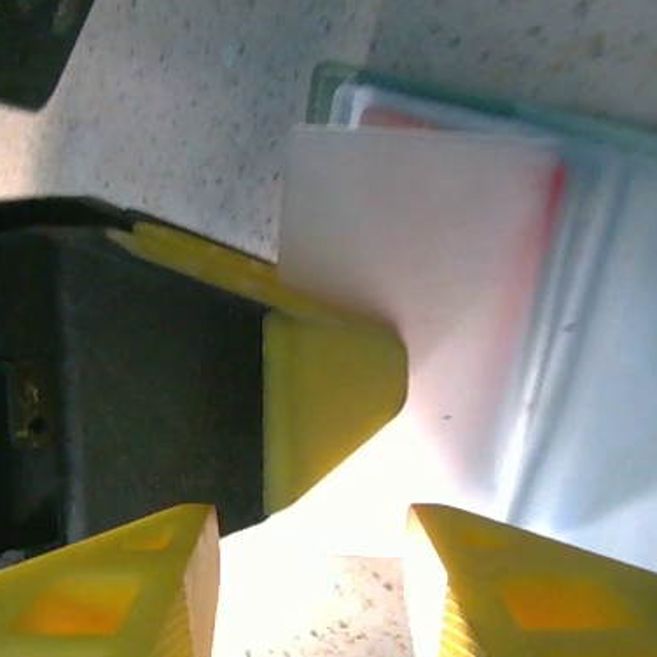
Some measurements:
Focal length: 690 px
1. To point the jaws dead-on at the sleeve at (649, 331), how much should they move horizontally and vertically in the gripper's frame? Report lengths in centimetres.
right 6.4 centimetres, up 0.8 centimetres
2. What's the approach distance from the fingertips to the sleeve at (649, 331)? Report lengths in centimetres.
~4.3 centimetres
